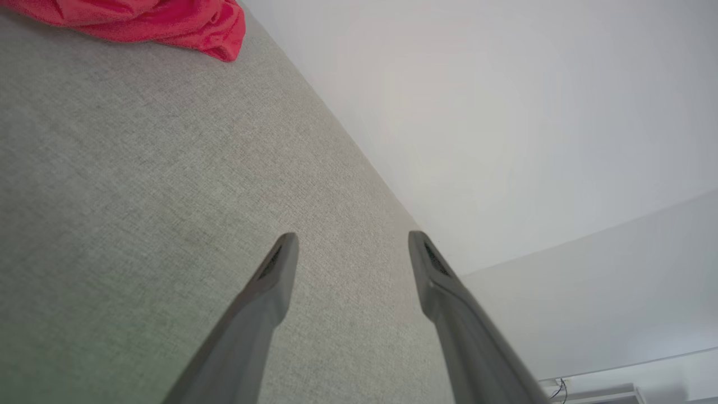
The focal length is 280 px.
**Question:** I'd like the distance from the camera to the spot at column 431, row 194.
A) 42.5 inches
B) 69.3 inches
C) 16.0 inches
D) 26.1 inches
**Answer:** D

**Question:** From this vantage point, how far off is the spot at column 409, row 281?
A) 11.4 inches
B) 31.6 inches
C) 22.5 inches
D) 16.0 inches
**Answer:** A

**Question:** depth from camera for the spot at column 615, row 174
A) 11.3 inches
B) 22.8 inches
**Answer:** B

